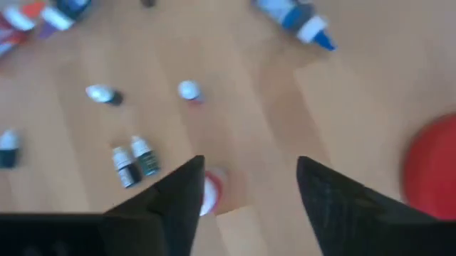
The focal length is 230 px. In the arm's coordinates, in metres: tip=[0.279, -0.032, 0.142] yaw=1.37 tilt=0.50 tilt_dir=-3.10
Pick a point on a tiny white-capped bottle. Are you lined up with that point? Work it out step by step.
Tiny white-capped bottle: at (102, 93)
Where the gripper would land: (254, 161)
Gap right in the picture ≈ -0.162 m
Gap up in the picture ≈ 0.072 m
Picture right, in the arm's axes = (cos(yaw), sin(yaw)) = (cos(1.37), sin(1.37)) = (0.199, 0.980)
Picture up, in the arm's axes = (-sin(yaw), cos(yaw)) = (-0.980, 0.199)
Move = gap right × picture right + gap up × picture up = -0.162 × (0.199, 0.980) + 0.072 × (-0.980, 0.199) = (-0.103, -0.144) m
Target = tip + move = (0.279, -0.032) + (-0.103, -0.144) = (0.176, -0.176) m
Length of the move = √((-0.103)² + (-0.144)²) = 0.177 m
Lined up (within 0.02 m)? 0.177 ≥ 0.02, so no
